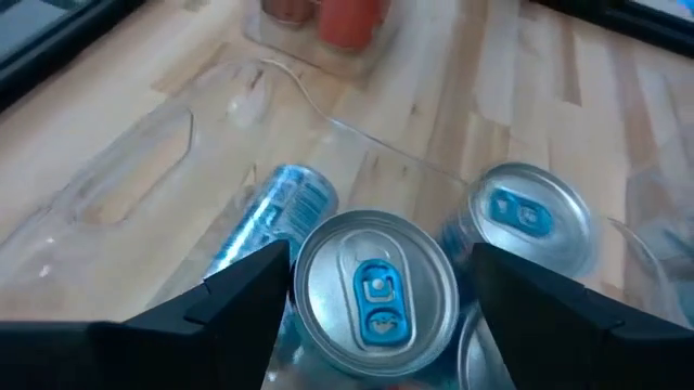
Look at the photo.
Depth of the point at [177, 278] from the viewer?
22.4 centimetres

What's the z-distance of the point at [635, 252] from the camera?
30.6 centimetres

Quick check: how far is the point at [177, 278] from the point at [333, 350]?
16.6 centimetres

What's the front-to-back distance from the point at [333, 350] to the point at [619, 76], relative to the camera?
36.5 centimetres

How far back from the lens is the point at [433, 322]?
10.2 centimetres

